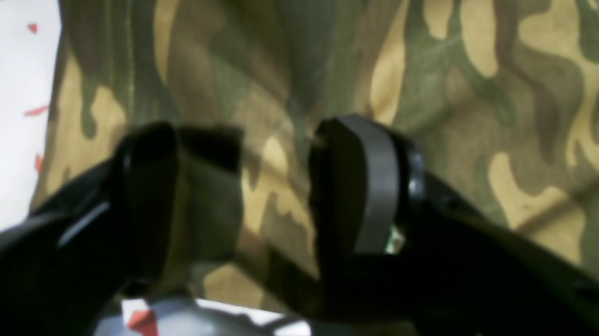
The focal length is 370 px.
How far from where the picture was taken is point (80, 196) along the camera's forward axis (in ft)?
0.246

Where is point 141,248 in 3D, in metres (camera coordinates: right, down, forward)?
(-0.037, 0.019, 0.084)

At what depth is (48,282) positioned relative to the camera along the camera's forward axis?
0.061 m

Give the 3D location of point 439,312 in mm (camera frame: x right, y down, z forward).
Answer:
(28, 29, 77)

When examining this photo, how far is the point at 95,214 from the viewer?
0.240 feet

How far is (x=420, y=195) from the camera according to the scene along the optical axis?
0.271 ft

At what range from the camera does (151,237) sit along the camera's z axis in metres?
0.089

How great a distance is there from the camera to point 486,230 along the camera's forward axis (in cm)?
6.9

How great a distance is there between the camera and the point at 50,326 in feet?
0.203

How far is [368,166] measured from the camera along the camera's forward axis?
0.267 feet

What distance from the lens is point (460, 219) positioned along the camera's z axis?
0.074 metres
